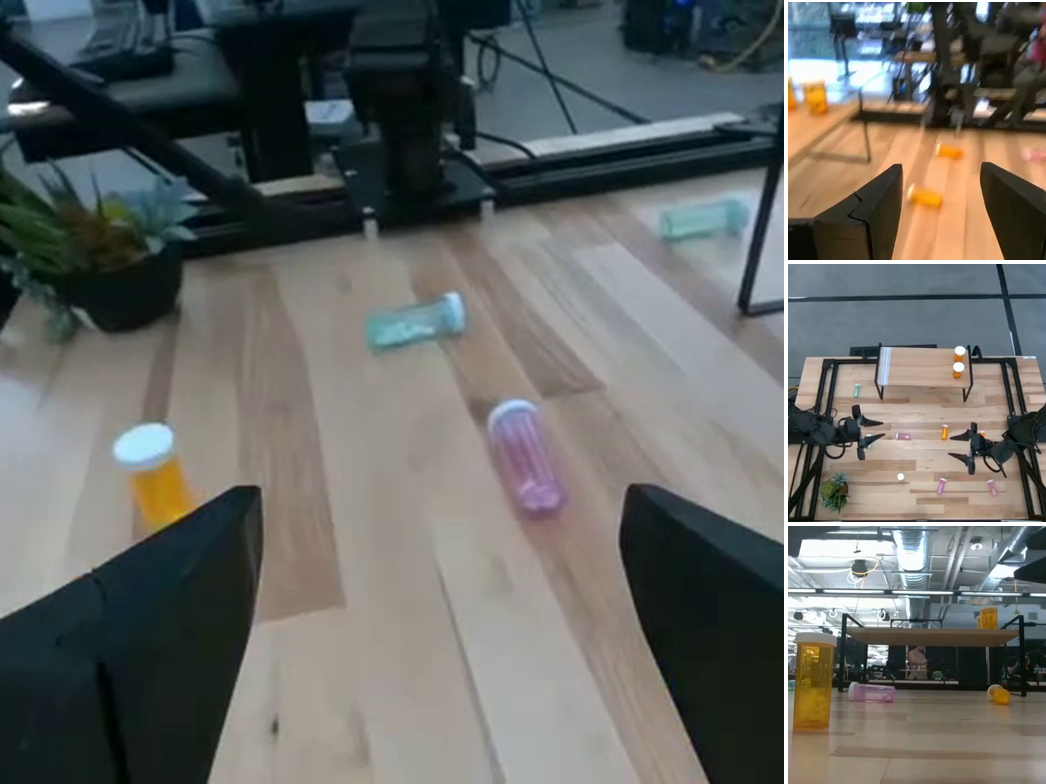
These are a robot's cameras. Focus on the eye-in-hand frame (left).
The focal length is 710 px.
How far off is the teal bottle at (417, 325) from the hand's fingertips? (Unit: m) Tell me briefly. My estimate: 0.373 metres.
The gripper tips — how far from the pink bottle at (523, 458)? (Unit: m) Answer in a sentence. I'd put it at 0.261 metres.
